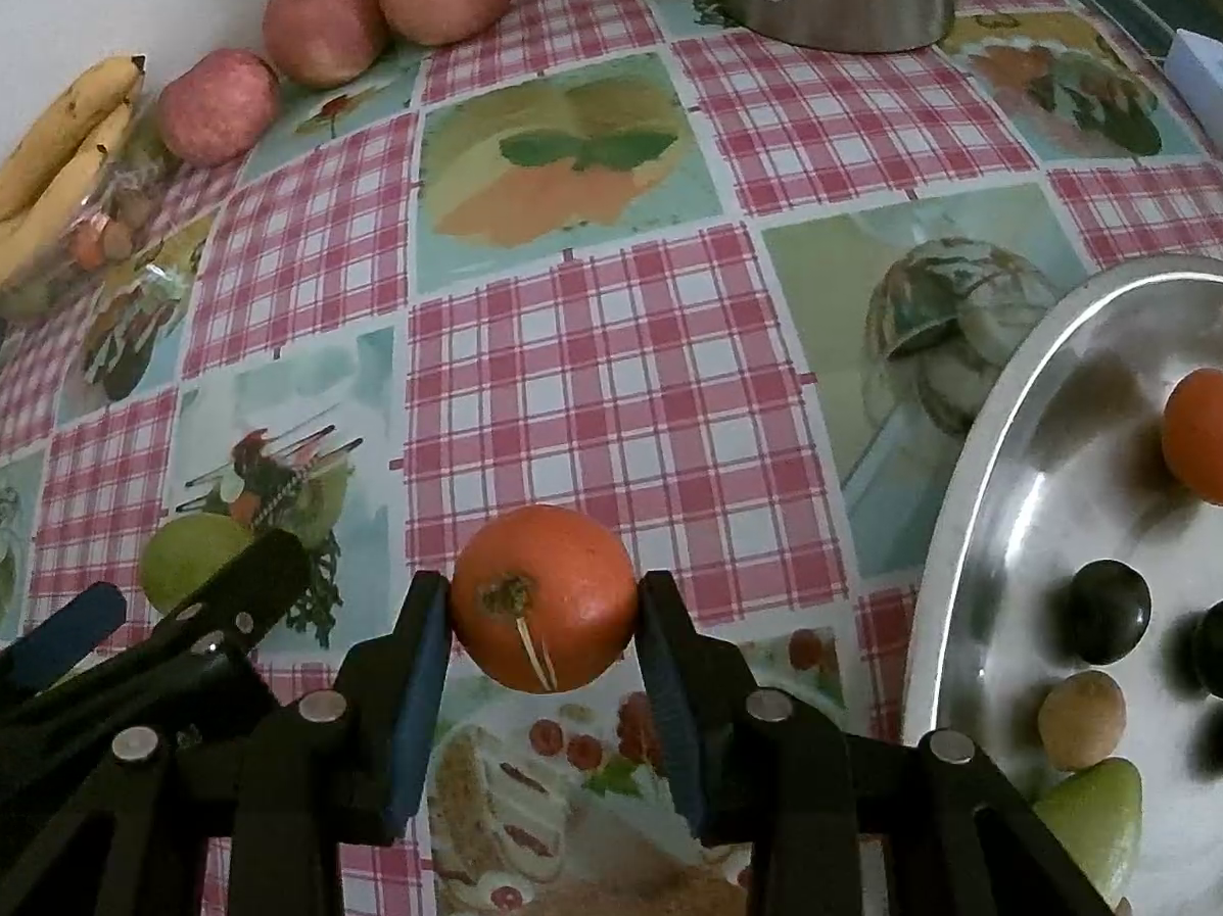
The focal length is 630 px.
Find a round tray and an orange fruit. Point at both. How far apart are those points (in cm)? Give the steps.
Round tray: pixel (1000, 442), depth ≈ 11.1 cm
Orange fruit: pixel (546, 600), depth ≈ 10.2 cm
Difference in the image plane ≈ 10.5 cm
Depth difference = 11.1 - 10.2 = 0.9 cm
Distance = sqrt(difference in the image plane^2 + depth difference^2) = sqrt(10.5^2 + 0.9^2) = 10.5 cm
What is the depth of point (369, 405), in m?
0.21
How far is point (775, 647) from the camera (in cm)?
14.2
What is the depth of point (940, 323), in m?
0.16
